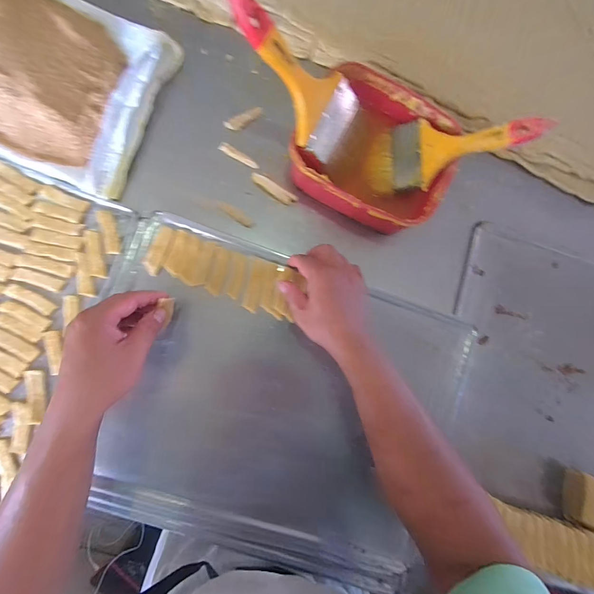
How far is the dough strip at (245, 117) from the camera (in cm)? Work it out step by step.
Edge pixels: (225, 128), (262, 109)
Physical size across the view ≈ 5.7 cm
Size in pixels = √((262 − 225)² + (128 − 109)²) = 42 px
Focal length ≈ 300 px
Depth = focal length × physical size ÷ size in pixels = 300 × 5.7 ÷ 42 = 40.7 cm
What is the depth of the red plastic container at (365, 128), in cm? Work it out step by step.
Edge pixels: (294, 130), (436, 209)
Physical size across the view ≈ 21.4 cm
Size in pixels = √((436 − 294)² + (209 − 130)²) = 162 px
Depth = focal length × physical size ÷ size in pixels = 300 × 21.4 ÷ 162 = 39.6 cm
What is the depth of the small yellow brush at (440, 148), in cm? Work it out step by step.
Edge pixels: (390, 142), (549, 127)
Physical size across the view ≈ 19.8 cm
Size in pixels = √((549 − 390)² + (142 − 127)²) = 160 px
Depth = focal length × physical size ÷ size in pixels = 300 × 19.8 ÷ 160 = 37.1 cm
